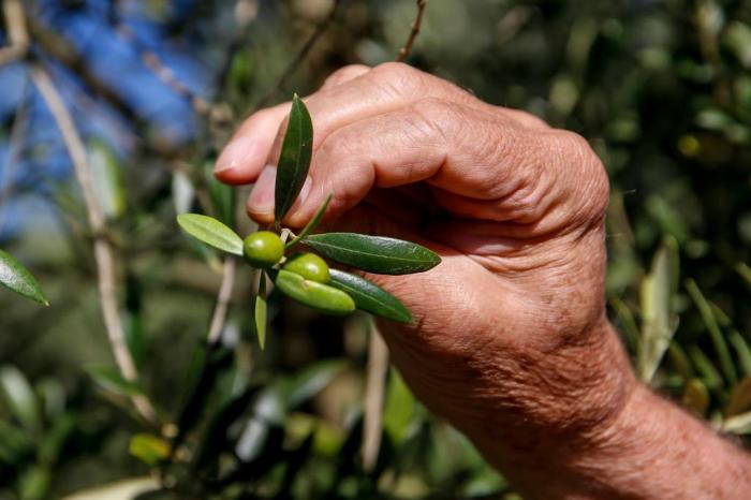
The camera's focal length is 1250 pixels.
1. What depth would a depth sensor at the camera report for the twig near [98, 235]?
0.554 m
2. Ignore everything else; how wide is the olive leaf near [374, 252]?
0.010 m
3. Along whichever side is longest, how long is the olive leaf near [374, 252]?
0.038 m
4. How wide does the sunlit leaf near [657, 310] measure?
0.012 m
5. What's the z-distance of the olive leaf near [374, 252] from the camera?
0.352 m
6. Any idea how far the sunlit leaf near [657, 310] is from the twig near [98, 235]?
0.245 m
